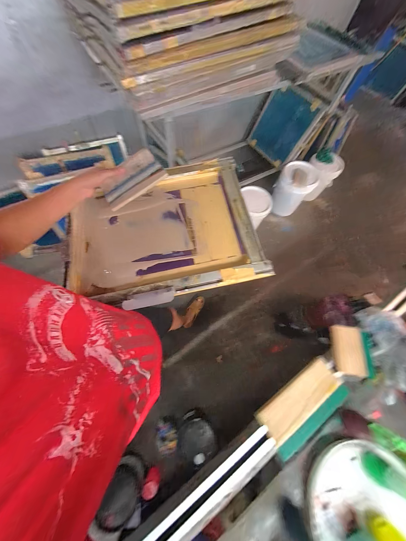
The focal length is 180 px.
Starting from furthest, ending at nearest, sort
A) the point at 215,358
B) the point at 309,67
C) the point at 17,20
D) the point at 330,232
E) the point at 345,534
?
the point at 330,232
the point at 215,358
the point at 309,67
the point at 17,20
the point at 345,534

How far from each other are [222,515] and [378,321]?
2.382 feet

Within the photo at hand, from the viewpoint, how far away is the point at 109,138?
1166mm

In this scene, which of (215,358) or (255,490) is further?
(215,358)

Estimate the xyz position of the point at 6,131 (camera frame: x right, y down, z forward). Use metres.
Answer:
(-1.001, -0.707, 0.910)

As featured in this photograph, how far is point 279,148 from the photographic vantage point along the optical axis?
1.802 m

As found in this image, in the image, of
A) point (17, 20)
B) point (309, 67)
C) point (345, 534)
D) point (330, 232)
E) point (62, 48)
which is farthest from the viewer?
point (330, 232)

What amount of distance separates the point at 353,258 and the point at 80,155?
2.305m

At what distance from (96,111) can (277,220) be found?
63.91 inches

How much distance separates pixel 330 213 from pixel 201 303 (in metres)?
1.674

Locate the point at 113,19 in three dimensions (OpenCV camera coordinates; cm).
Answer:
(-24.1, -67.4, 48.0)

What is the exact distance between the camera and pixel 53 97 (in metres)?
0.898

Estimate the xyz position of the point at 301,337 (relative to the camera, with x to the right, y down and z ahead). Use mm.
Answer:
(754, 512, 1369)

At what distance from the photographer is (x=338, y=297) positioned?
124.4cm

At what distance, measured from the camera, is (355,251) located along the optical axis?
5.481 feet

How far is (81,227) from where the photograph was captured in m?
0.524

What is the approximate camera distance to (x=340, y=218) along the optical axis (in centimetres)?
184.2

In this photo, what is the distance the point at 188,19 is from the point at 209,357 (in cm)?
165.5

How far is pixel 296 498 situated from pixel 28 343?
72.9cm

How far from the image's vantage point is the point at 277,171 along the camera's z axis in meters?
1.716

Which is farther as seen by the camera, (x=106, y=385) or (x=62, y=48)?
(x=62, y=48)

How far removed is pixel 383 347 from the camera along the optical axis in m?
0.583

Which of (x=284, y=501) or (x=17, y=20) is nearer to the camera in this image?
(x=284, y=501)
